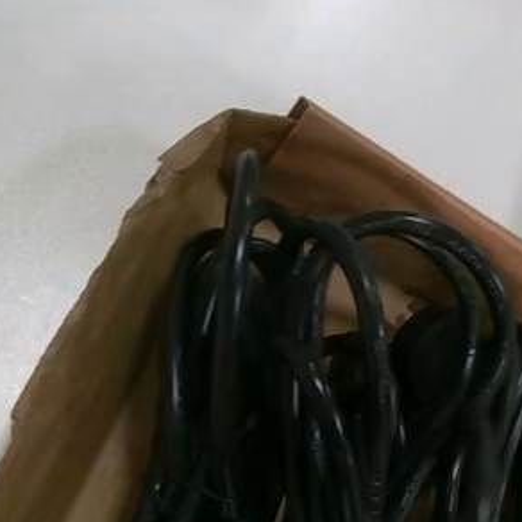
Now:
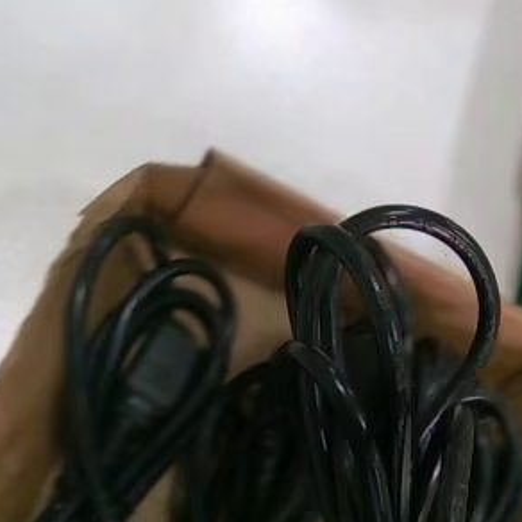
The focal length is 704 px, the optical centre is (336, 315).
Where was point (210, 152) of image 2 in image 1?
[299, 102]
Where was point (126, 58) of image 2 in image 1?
[201, 5]
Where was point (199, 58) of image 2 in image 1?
[277, 12]
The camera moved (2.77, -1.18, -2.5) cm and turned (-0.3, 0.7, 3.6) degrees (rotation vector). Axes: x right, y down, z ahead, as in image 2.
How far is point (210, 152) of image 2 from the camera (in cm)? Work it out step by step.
Match in image 1: (299, 102)
Lens distortion: small
With the camera's turn undone = (299, 102) rotated by (0.3, -0.7, -3.6) degrees = (277, 101)
Shift in x = 277 - 210 = 67 px
Pixels from centre = 277 - 336 = -59 px
Depth = (focal length * move right - pixels from centre * move ahead) / shift = (704 * 2.77 - (-59) * (-2.5)) / 67 = (1950.08 - 147.5) / 67 = 1802.58 / 67 = 26.9 cm
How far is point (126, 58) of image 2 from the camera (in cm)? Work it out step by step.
Match in image 1: (201, 5)
Lens distortion: small
With the camera's turn undone = (201, 5) rotated by (0.3, -0.7, -3.6) degrees = (172, 9)
Shift in y = 9 - 58 = -49 px
Pixels from centre = 9 - 315 = -306 px
Depth = (focal length * move down - pixels from centre * move ahead) / shift = (704 * (-1.18) - (-306) * (-2.5)) / (-49) = (-830.72 - 765) / (-49) = -1595.72 / (-49) = 32.6 cm
